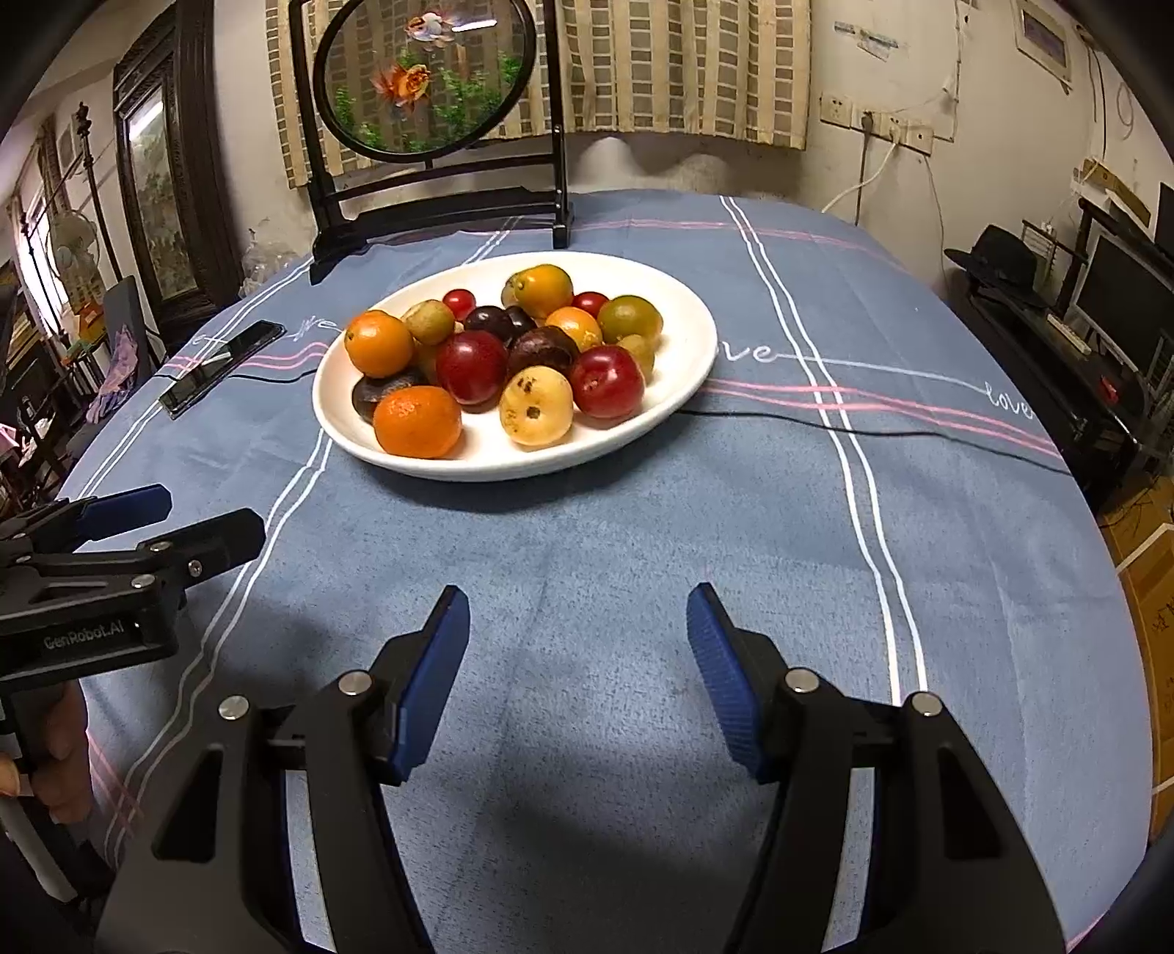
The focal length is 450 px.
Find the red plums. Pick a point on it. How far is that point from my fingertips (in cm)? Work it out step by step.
Where the fingertips would meet: pixel (585, 603), depth ≈ 12.9 cm
Red plums: pixel (607, 382), depth ≈ 21.4 cm
Ahead = object depth - fingertip depth = 21.4 - 12.9 = 8.5 cm
Right of the fingertips ≈ 1.1 cm
Down from the fingertips ≈ -8.3 cm
Straight-line distance = √(ahead² + right² + down²) = √(8.5² + 1.1² + (-8.3)²) = 11.9 cm
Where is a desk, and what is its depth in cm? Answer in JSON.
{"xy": [587, 558], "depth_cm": 18.7}
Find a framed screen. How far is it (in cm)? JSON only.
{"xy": [432, 111], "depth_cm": 40.1}
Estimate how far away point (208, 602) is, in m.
0.173
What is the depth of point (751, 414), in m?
0.238
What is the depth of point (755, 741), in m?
0.065
